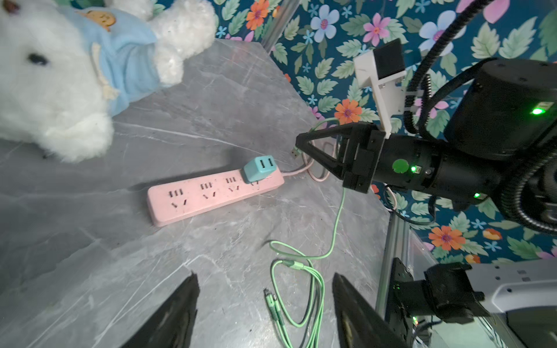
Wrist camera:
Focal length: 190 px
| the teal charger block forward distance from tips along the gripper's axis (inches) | 8.0 |
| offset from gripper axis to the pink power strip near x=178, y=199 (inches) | 4.6 to the left; 2.0 down |
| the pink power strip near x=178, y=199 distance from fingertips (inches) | 7.6 |
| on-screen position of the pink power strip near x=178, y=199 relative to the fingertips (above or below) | above |
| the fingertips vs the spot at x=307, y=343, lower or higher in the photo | higher |
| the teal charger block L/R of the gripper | left |
